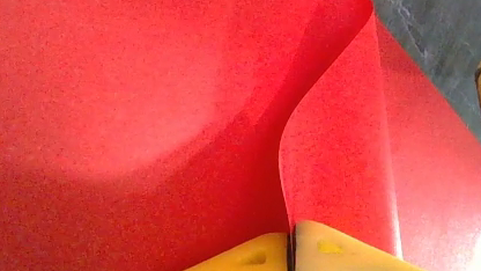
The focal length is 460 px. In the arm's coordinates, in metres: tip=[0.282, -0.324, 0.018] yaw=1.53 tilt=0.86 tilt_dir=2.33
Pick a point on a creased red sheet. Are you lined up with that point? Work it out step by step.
Creased red sheet: at (149, 42)
Where the gripper would land if lowered straight down: (286, 245)
Offset right in the picture ≈ -0.031 m
Offset up in the picture ≈ 0.041 m
Picture right, in the arm's axes = (cos(yaw), sin(yaw)) = (cos(1.53), sin(1.53)) = (0.041, 0.999)
Picture up, in the arm's axes = (-sin(yaw), cos(yaw)) = (-0.999, 0.041)
Move = offset right * picture right + offset up * picture up = -0.031 * (0.041, 0.999) + 0.041 * (-0.999, 0.041) = (-0.042, -0.029) m
New position = tip + move = (0.282, -0.324) + (-0.042, -0.029) = (0.240, -0.353) m
Length of the move = sqrt((-0.042)^2 + (-0.029)^2) = 0.051 m
Lined up (within 0.02 m)? 0.051 >= 0.02, so no
